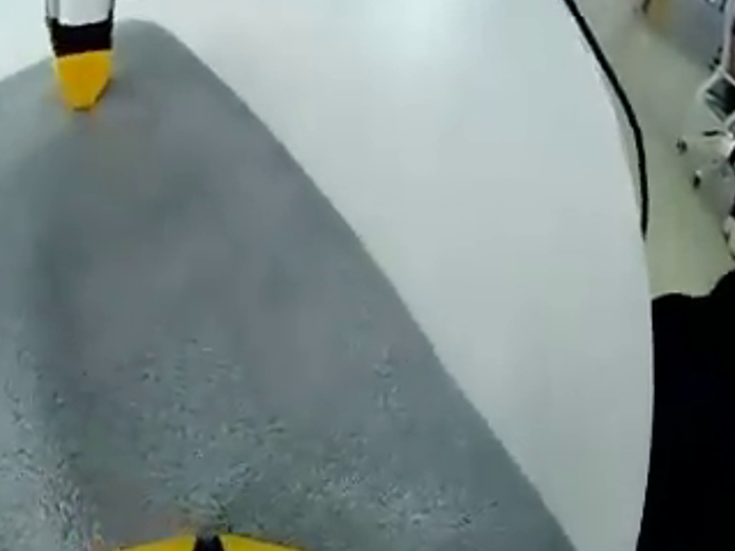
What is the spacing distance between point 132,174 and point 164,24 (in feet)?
0.561

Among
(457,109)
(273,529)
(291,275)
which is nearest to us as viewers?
(273,529)

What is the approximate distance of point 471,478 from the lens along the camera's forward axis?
0.140 m

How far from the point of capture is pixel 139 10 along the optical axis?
29.8 centimetres

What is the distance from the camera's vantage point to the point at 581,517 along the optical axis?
5.61 inches

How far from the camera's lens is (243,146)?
0.672 ft

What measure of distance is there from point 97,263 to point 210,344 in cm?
5.3

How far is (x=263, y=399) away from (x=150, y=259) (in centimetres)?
6.5

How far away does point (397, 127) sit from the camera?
0.800 ft

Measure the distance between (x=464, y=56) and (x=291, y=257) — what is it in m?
0.237

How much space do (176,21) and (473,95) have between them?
7.96 inches

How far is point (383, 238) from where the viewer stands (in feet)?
0.627

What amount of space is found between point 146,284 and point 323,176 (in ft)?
0.297

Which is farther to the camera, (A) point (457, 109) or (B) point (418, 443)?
(A) point (457, 109)

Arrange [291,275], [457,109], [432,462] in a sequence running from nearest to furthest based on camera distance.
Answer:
[432,462] → [291,275] → [457,109]

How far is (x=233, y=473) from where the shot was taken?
0.122 metres

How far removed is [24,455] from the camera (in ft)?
0.348

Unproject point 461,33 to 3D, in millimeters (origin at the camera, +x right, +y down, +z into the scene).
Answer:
(87, -191, 356)

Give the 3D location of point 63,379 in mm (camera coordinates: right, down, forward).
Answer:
(-90, 31, 123)

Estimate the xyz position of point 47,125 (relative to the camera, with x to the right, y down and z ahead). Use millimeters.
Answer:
(-149, -78, 192)

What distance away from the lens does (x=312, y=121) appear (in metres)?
0.232

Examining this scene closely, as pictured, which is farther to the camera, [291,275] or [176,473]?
[291,275]
